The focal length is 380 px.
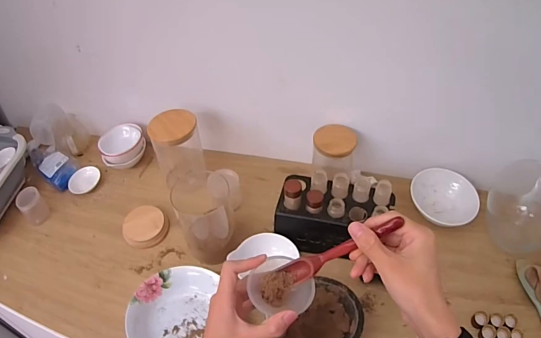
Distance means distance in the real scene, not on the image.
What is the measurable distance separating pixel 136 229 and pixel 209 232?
0.18 meters

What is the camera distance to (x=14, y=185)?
80.2cm

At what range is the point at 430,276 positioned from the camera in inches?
12.52

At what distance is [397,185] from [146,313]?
542 mm

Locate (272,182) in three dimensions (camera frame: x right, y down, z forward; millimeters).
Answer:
(3, 29, 834)

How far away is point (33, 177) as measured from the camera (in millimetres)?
859

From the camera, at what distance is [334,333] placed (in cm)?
53.2

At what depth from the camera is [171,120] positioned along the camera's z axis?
2.450ft

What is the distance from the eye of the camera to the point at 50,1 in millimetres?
1632

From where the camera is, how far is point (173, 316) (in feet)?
2.00

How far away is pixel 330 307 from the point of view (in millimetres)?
561

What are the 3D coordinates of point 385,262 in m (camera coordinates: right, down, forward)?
(0.109, 0.088, 0.340)

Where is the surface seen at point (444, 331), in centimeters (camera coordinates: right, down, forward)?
(15.9, 14.8, 30.0)

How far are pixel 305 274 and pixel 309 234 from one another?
10.80 inches

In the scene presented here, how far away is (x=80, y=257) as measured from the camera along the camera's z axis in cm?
70.3
